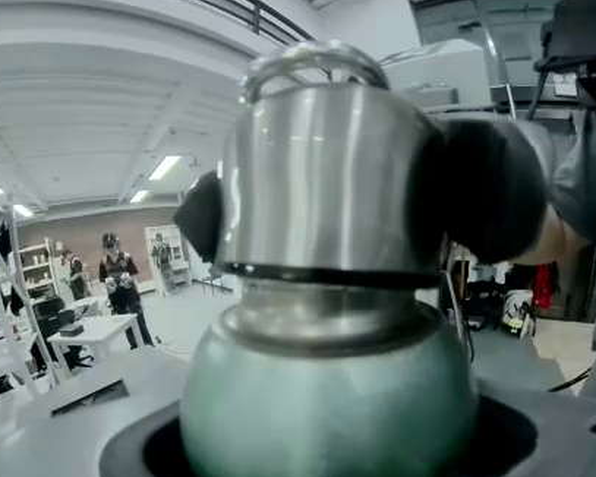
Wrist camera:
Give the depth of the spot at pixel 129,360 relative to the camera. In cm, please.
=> approximately 72.5 centimeters
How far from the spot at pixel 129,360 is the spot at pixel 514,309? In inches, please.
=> approximately 119.8 inches
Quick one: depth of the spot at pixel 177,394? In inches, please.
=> approximately 21.0 inches
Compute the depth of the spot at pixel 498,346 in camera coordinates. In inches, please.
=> approximately 58.8 inches
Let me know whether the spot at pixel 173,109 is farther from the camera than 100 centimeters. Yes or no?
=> yes
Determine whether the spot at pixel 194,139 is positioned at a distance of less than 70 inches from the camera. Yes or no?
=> no
